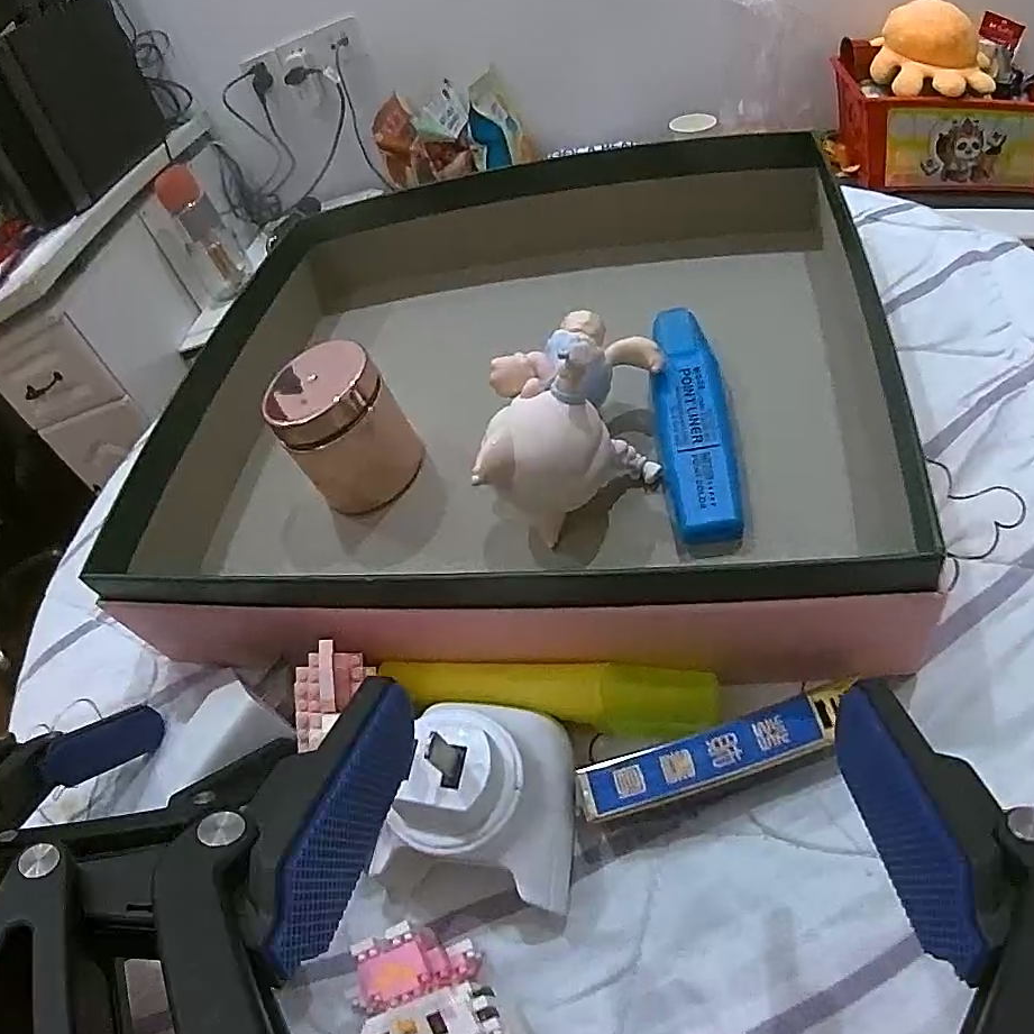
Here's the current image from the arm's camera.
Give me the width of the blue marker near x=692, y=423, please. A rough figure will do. 3 centimetres.
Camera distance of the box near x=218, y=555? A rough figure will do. 27 centimetres.
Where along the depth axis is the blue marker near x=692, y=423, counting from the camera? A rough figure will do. 24 centimetres.
